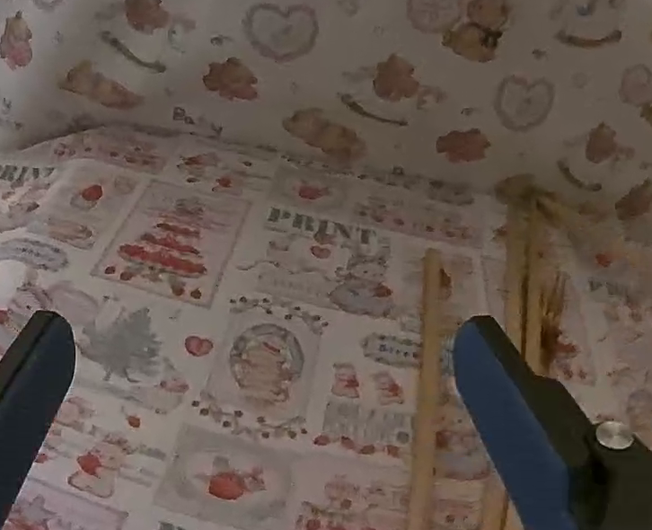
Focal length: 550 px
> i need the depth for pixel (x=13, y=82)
0.273 m
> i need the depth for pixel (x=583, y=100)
0.271 m
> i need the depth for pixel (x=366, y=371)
0.216 m
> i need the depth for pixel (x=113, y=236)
0.241 m
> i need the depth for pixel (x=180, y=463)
0.172 m
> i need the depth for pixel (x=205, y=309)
0.222 m
